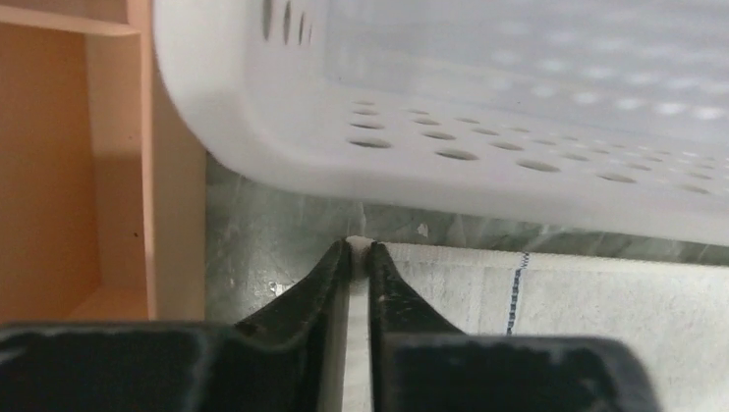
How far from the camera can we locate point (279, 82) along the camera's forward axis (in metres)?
0.075

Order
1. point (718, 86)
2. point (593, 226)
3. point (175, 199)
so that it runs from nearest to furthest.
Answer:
point (593, 226) < point (175, 199) < point (718, 86)

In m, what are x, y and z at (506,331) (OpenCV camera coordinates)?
(0.057, 0.050, 0.167)

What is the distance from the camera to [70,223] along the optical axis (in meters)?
0.120

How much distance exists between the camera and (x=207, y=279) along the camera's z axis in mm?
154

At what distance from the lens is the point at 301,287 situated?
100 millimetres

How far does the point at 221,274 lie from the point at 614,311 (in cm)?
15.4

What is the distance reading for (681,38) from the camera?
13.3 centimetres

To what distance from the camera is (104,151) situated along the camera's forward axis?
12.7cm

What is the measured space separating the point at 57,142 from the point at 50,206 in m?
0.017

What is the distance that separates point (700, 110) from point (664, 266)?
2.39 inches

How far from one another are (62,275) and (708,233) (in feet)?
0.488

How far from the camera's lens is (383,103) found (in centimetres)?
12.9

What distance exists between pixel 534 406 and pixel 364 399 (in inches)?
6.21

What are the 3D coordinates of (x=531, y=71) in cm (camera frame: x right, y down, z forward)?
(5.4, -4.4, 13.4)

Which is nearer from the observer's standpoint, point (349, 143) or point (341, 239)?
point (349, 143)

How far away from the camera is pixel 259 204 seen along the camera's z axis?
0.480 feet

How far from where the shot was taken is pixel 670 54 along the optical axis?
134 millimetres

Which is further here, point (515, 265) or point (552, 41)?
point (515, 265)

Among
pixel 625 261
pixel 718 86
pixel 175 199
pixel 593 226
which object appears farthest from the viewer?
pixel 625 261

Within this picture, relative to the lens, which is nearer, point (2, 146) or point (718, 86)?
point (2, 146)

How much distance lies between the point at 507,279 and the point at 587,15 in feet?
0.310

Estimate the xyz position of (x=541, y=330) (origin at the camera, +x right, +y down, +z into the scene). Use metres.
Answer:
(0.071, 0.050, 0.168)
